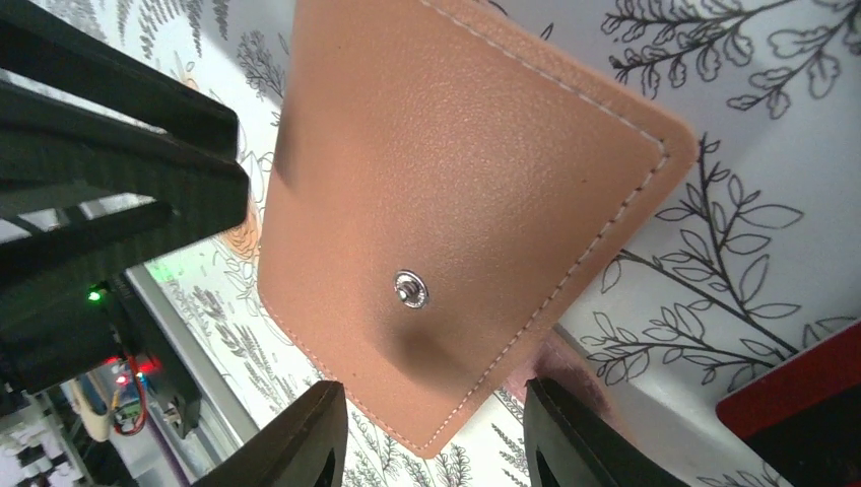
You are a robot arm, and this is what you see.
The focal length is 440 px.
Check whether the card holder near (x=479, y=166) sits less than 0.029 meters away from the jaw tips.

no

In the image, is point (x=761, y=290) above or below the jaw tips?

above

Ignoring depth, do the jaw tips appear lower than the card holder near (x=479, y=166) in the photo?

yes

